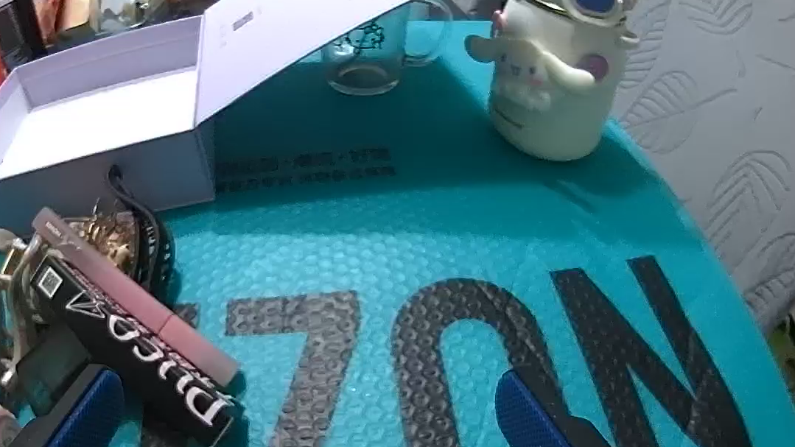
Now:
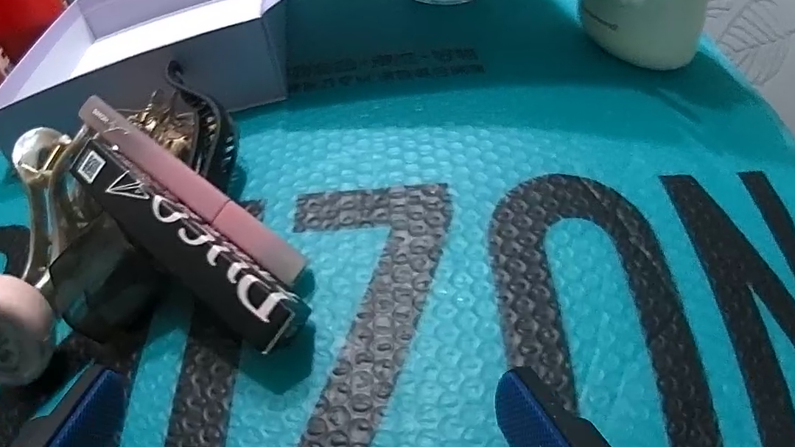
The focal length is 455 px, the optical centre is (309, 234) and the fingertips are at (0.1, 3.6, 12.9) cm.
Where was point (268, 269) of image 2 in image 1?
[207, 374]
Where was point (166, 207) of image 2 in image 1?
[120, 326]
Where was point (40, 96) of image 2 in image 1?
out of view
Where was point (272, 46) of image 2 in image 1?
[203, 152]
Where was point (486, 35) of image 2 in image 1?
[400, 132]
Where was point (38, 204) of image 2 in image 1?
out of view
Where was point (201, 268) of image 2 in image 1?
[152, 378]
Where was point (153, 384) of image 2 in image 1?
out of view
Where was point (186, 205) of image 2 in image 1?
[135, 319]
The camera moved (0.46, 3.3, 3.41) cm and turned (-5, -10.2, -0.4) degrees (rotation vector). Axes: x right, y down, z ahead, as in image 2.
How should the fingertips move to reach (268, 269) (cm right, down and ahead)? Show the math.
Same point in image 1: (207, 374)
Lens distortion: too large to triangulate
Depth ≈ 17.2 cm
Right of the camera = (x - centre x) × depth / focal length = (268 - 309) × 17.2 / 455 = -1.5 cm
Down from the camera = (y - centre y) × depth / focal length = (269 - 234) × 17.2 / 455 = 1.3 cm
From the fingertips = (right, down, depth) - fingertips = (-1.5, 1.3, 17.2) - (0.1, 3.6, 12.9) = (-1.6, -2.3, 4.3) cm
Would the fingertips close on that exact spot? no
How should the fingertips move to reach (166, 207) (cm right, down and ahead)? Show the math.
Same point in image 1: (120, 326)
Lens distortion: too large to triangulate
Depth ≈ 16.1 cm
Right of the camera ≈ -5.3 cm
Down from the camera ≈ -1.0 cm
From the fingertips = (right, down, depth) - fingertips = (-5.3, -1.0, 16.1) - (0.1, 3.6, 12.9) = (-5.4, -4.6, 3.2) cm
Would the fingertips close on that exact spot? no
